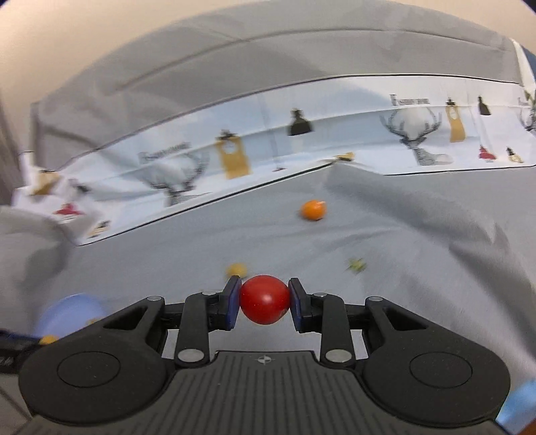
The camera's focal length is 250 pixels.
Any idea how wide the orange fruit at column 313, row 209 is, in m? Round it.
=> Approx. 0.05 m.
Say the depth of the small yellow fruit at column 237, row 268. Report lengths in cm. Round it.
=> Approx. 37 cm.
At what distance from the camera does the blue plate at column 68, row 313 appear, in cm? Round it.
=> Approx. 33 cm.
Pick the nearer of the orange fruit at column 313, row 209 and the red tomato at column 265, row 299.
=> The red tomato.
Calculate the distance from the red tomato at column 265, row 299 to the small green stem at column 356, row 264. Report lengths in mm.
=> Approx. 258 mm.
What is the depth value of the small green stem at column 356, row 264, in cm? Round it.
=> Approx. 34 cm.
